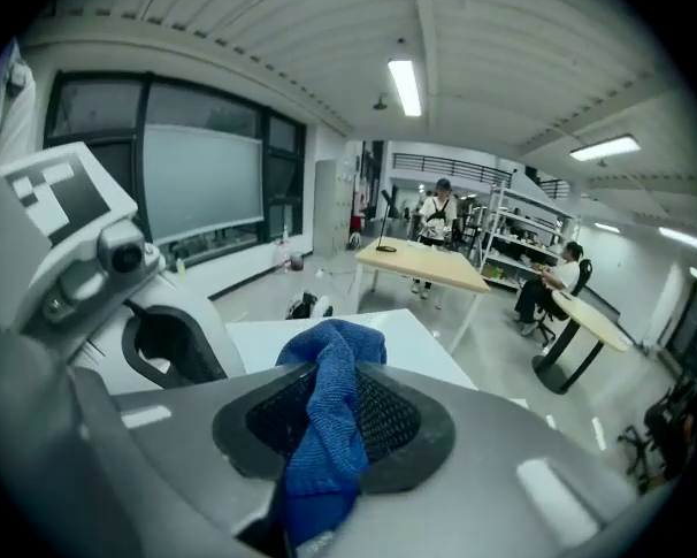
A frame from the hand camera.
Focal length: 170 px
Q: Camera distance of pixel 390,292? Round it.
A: 2.3m
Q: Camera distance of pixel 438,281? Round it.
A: 1.1m
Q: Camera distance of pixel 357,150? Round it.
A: 3.9m
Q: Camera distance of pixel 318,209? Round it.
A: 3.0m
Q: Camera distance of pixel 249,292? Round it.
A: 2.0m
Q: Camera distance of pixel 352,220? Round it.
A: 4.0m
